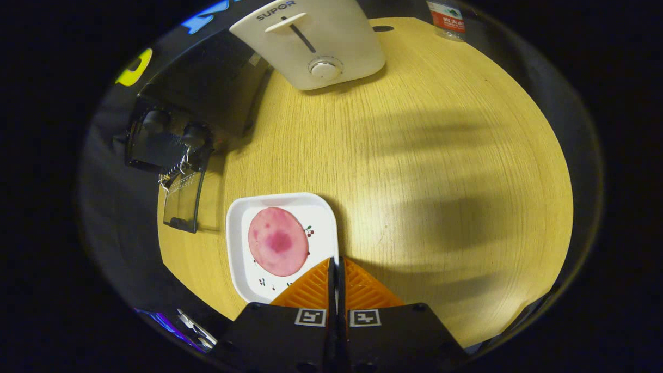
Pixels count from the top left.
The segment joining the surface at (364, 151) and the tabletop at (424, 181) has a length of 2.6 inches.
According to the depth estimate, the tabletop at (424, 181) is 5.4 inches from the camera.
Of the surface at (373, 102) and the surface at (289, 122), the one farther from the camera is the surface at (289, 122).
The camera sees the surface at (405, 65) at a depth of 6.7 inches.
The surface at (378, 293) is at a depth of 3.4 inches.
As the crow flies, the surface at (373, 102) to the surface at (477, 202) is 6.3 inches.
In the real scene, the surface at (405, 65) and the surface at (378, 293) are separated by 11.5 inches, point to point.
